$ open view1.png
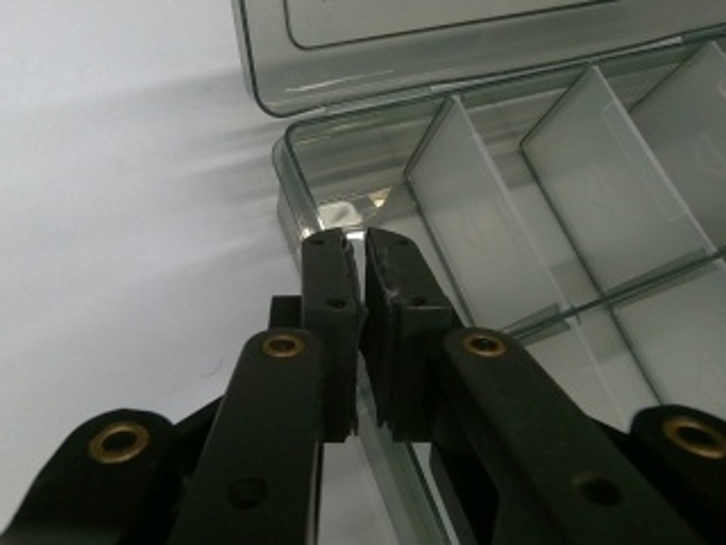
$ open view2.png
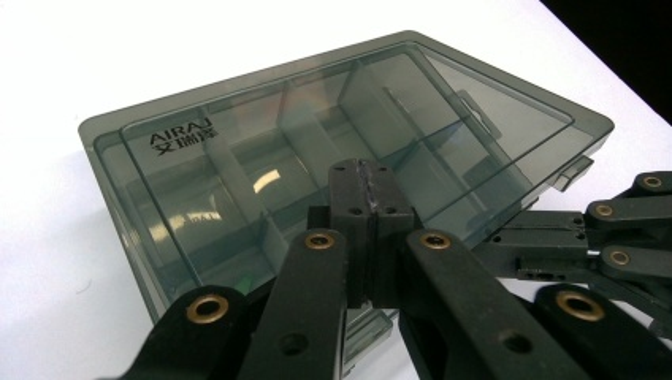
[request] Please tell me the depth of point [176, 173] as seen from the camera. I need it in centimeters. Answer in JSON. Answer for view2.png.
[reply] {"value_cm": 18.8}
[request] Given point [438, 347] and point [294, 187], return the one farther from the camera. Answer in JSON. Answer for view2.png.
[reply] {"value": "point [294, 187]"}
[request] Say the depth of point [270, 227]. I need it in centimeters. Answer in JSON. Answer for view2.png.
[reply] {"value_cm": 14.9}
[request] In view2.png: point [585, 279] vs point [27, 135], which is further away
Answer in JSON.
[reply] {"value": "point [27, 135]"}
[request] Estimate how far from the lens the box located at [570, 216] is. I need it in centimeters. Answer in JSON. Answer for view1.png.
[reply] {"value_cm": 17.3}
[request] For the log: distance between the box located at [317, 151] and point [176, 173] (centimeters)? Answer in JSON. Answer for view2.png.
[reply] {"value_cm": 7.8}
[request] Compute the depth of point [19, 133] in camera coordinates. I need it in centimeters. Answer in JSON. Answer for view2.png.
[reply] {"value_cm": 17.6}
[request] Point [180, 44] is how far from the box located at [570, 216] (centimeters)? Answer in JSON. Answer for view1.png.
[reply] {"value_cm": 14.8}
